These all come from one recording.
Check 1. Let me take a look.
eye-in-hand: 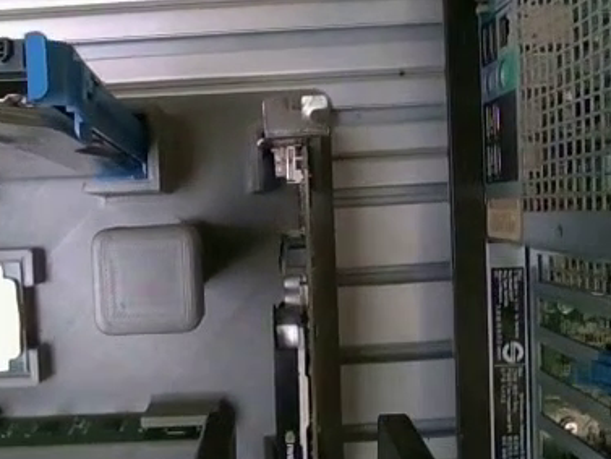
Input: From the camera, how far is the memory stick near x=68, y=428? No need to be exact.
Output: roughly 292 mm
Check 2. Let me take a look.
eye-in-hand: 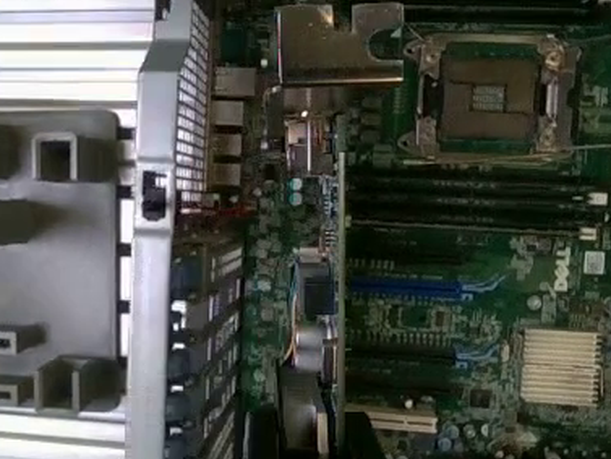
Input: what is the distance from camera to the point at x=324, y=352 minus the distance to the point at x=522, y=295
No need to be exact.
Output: roughly -244 mm
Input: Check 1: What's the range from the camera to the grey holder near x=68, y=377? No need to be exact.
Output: roughly 302 mm
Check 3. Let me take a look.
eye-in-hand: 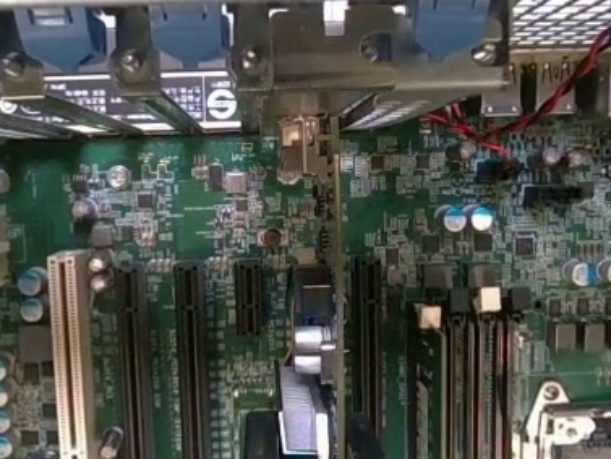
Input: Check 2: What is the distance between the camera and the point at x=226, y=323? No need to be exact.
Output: roughly 362 mm
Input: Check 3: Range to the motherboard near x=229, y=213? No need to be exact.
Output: roughly 219 mm
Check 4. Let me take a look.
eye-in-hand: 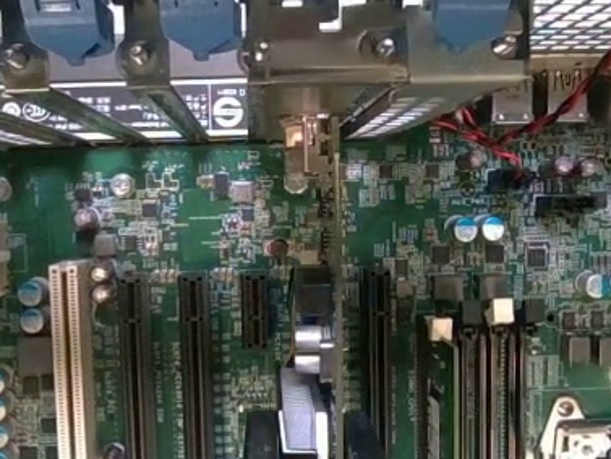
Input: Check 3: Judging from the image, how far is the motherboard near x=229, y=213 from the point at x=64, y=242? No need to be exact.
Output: roughly 58 mm
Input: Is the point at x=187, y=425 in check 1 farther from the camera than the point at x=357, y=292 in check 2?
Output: no
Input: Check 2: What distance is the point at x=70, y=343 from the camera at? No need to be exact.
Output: roughly 428 mm
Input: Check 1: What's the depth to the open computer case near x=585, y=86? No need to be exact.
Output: roughly 212 mm
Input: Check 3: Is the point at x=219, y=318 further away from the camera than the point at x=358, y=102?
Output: yes
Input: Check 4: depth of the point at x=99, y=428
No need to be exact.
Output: roughly 213 mm
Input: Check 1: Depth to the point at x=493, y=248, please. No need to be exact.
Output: roughly 306 mm
